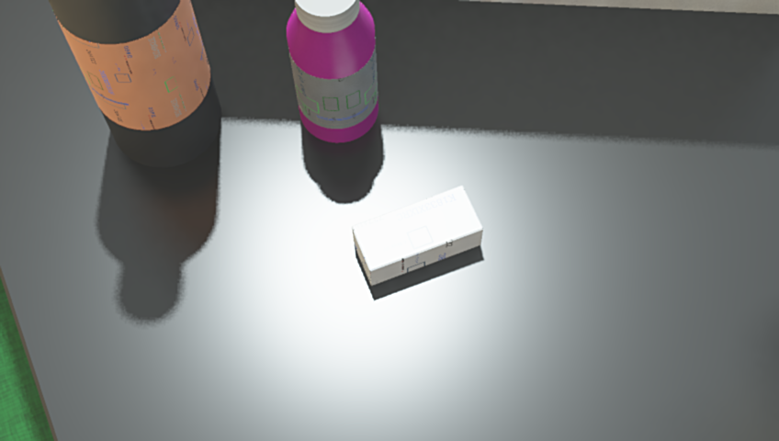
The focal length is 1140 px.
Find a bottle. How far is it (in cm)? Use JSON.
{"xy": [333, 67], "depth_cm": 54.4}
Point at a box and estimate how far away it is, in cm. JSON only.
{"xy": [417, 235], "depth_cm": 56.3}
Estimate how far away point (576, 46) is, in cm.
63.4
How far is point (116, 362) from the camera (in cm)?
55.9
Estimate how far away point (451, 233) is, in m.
0.563
